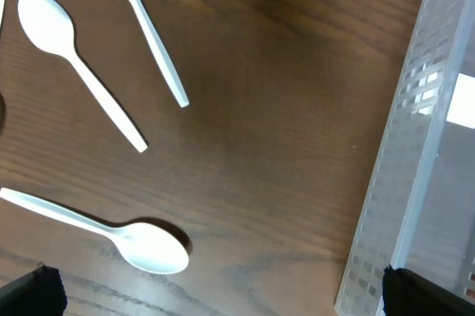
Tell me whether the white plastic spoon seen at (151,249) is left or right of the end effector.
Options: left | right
left
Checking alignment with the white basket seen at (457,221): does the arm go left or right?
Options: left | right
right
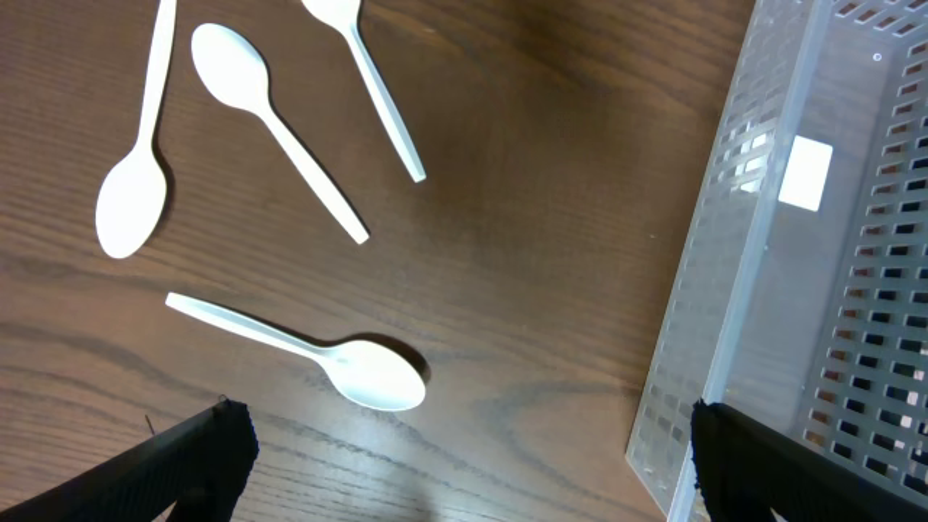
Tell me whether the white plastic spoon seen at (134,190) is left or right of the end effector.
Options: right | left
left
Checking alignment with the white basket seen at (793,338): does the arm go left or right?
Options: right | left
right
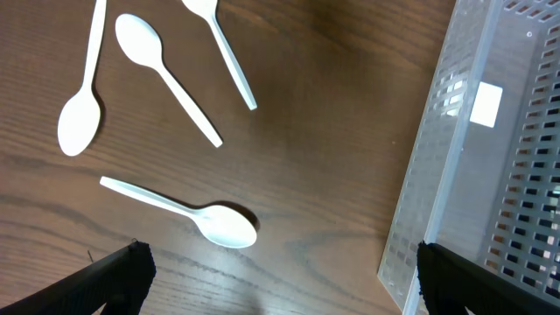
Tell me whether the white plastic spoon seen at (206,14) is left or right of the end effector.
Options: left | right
left
